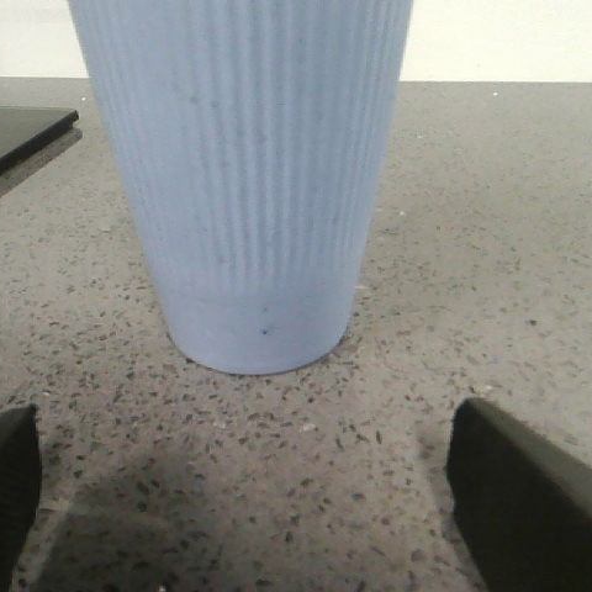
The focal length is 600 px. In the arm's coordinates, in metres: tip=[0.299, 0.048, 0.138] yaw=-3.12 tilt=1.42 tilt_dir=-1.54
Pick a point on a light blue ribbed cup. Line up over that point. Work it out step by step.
Light blue ribbed cup: pixel (248, 110)
Where the gripper would land: (262, 523)
Error right in the picture ≈ 0.004 m
Error up in the picture ≈ 0.028 m
Picture right, in the arm's axes = (cos(yaw), sin(yaw)) = (cos(-3.12), sin(-3.12)) = (-1.000, -0.022)
Picture up, in the arm's axes = (-sin(yaw), cos(yaw)) = (0.022, -1.000)
Move = error right * picture right + error up * picture up = 0.004 * (-1.000, -0.022) + 0.028 * (0.022, -1.000) = (-0.003, -0.028) m
Goal = tip + move = (0.299, 0.048) + (-0.003, -0.028) = (0.296, 0.020) m
Length of the move = sqrt((-0.003)^2 + (-0.028)^2) = 0.028 m
Already lined up (within 0.02 m)? 0.028 >= 0.02, so no
